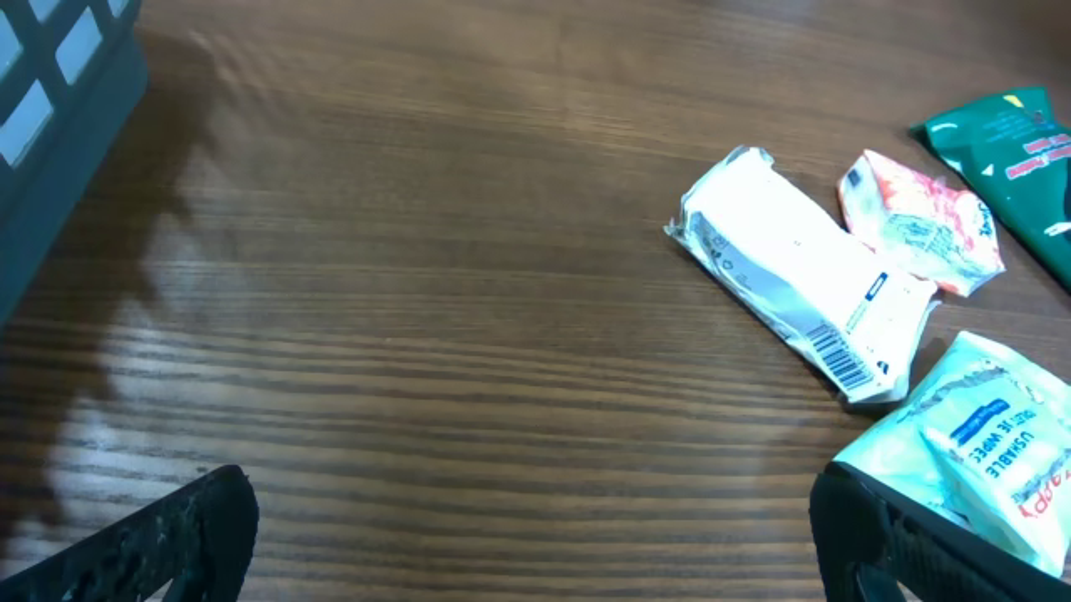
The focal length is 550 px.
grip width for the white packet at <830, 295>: 5.9 centimeters
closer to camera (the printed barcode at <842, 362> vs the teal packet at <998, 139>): The printed barcode
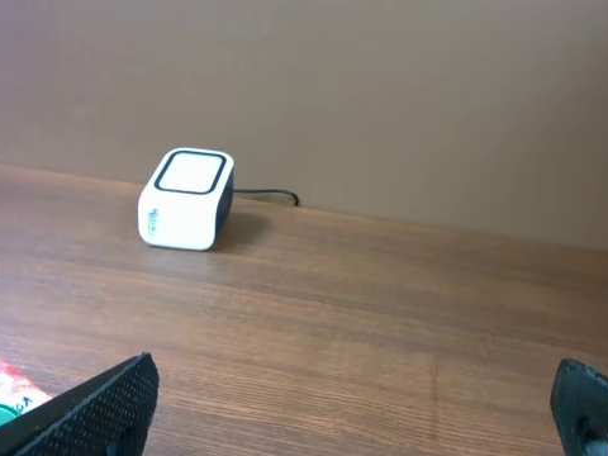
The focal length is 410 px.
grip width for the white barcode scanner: 10.1 centimeters
